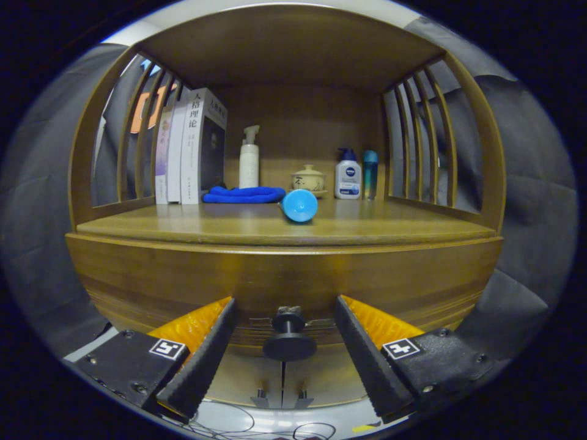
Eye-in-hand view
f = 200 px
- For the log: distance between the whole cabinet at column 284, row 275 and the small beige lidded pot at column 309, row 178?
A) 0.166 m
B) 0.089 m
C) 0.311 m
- C
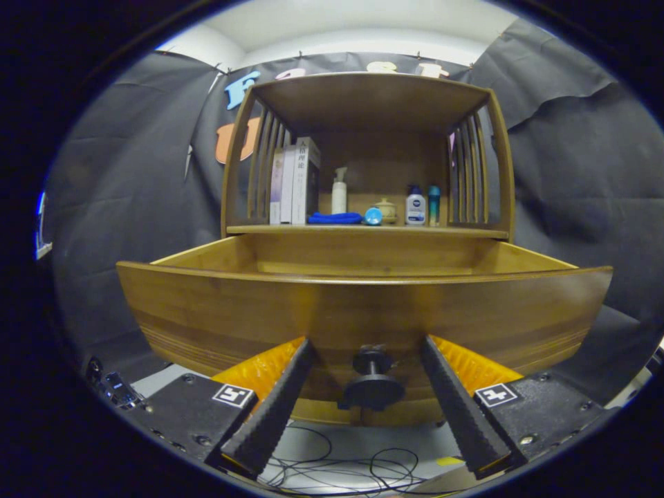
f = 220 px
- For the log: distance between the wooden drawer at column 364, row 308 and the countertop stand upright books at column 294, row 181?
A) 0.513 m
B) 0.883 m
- A
